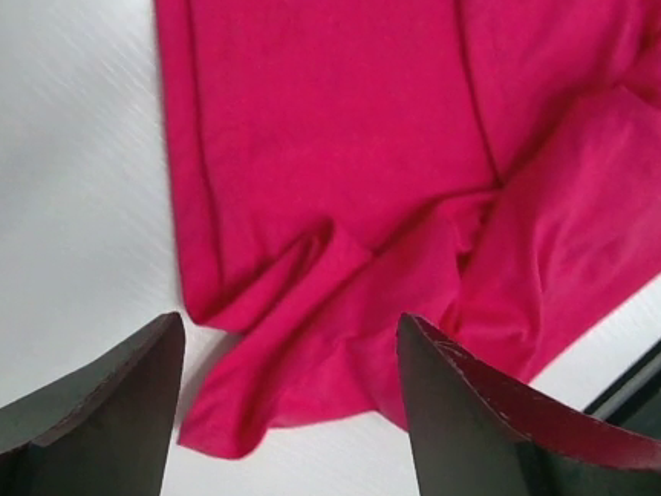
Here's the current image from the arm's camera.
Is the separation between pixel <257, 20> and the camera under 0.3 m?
Yes
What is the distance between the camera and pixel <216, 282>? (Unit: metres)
About 0.269 m
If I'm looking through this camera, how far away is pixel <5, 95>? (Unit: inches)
About 8.4 in
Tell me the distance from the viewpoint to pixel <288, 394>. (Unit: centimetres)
About 29.2 cm
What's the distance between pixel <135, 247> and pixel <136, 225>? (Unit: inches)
About 0.4 in
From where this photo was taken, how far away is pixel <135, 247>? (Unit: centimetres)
About 25.4 cm
